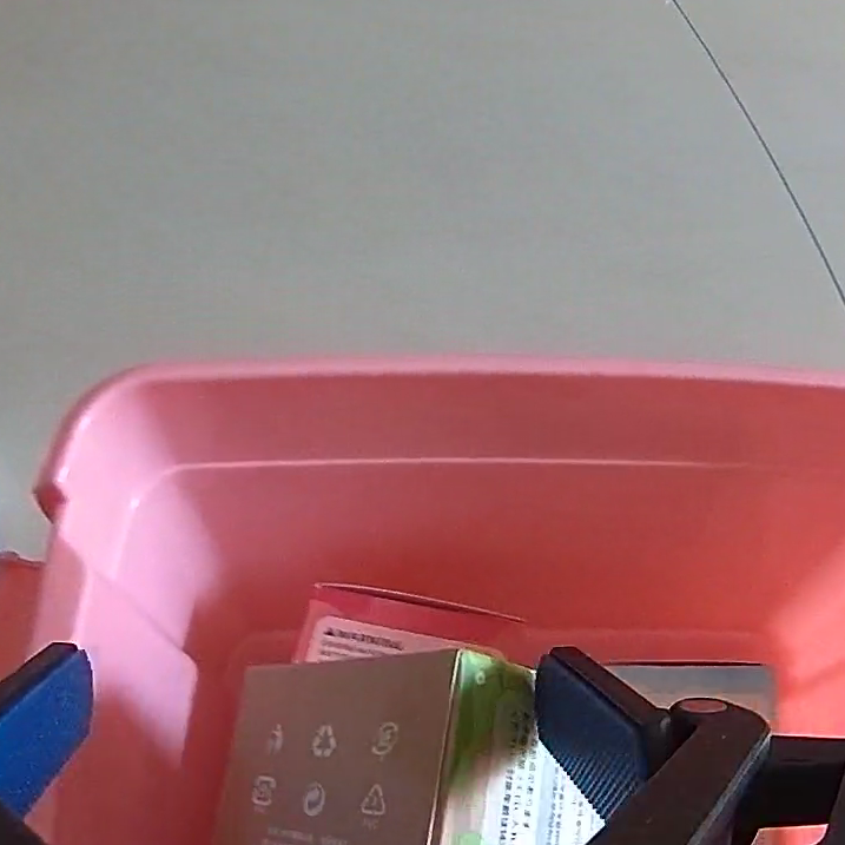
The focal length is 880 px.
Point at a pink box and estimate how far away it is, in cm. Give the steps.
Position in the image: (384, 614)
Endpoints: (303, 623), (522, 624)
Size in the image = sqrt((522 - 303)^2 + (624 - 623)^2) = 219 px
Physical size ≈ 6.9 cm
Depth = focal length * physical size / size in the image = 880 * 6.9 / 219 = 27.7 cm
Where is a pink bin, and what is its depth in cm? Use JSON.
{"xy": [537, 420], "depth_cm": 22.5}
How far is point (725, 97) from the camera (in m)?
0.502
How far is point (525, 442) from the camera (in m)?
0.234
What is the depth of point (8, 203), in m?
0.498
